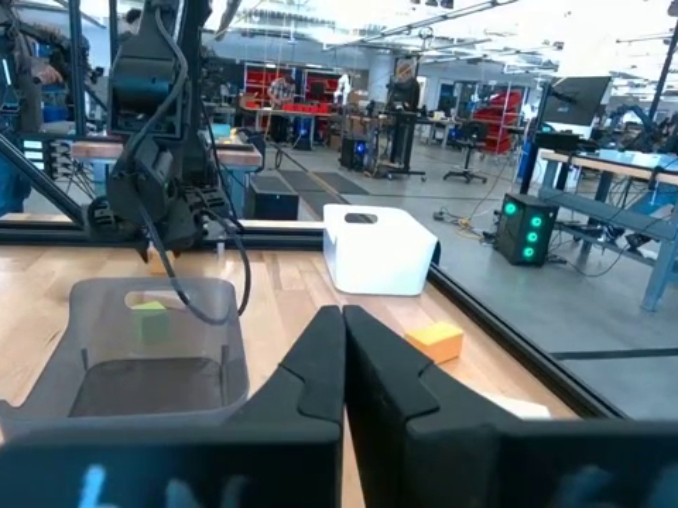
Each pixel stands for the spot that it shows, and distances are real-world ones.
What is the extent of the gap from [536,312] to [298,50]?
3478mm

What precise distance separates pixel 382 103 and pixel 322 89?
652mm

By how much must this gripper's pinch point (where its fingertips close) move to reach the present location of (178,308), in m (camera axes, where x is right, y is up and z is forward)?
(-0.154, -0.033, 0.314)

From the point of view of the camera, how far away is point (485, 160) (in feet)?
16.745

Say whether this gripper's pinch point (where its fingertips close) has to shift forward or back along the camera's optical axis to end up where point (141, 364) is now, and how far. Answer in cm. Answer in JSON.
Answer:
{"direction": "forward", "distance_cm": 30.5}

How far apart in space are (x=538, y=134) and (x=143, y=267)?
145.57 inches

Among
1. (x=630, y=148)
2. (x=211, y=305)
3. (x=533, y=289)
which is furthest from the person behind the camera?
(x=630, y=148)

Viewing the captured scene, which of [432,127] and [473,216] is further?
[432,127]

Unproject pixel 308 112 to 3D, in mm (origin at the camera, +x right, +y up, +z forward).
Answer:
(-328, 1495, 4795)

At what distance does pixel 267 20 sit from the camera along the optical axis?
4.472 metres

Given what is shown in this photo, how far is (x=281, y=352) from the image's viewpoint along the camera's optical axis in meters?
0.472

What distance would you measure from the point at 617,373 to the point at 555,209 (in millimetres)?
1551

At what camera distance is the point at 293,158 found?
187.54 inches

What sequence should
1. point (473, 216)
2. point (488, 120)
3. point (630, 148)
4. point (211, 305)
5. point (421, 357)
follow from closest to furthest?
1. point (421, 357)
2. point (211, 305)
3. point (630, 148)
4. point (473, 216)
5. point (488, 120)

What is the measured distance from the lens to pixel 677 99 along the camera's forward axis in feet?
13.405

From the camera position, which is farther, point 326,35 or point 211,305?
point 326,35

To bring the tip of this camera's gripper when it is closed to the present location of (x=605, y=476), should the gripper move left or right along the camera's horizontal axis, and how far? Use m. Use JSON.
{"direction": "right", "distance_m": 0.019}

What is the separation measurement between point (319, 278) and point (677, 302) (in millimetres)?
3334

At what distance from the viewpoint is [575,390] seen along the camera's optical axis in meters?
0.444

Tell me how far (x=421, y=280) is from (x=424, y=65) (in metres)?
4.849

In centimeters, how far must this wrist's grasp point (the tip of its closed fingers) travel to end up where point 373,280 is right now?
53.0

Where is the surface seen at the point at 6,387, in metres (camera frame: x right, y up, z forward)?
(-0.282, -0.113, 0.362)

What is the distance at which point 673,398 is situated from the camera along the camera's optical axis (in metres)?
2.061

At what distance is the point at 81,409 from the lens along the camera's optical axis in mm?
346

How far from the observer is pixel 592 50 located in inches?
176.49

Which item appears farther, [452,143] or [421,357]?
[452,143]

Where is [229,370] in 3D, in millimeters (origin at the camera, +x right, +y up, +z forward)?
(-98, -103, 399)
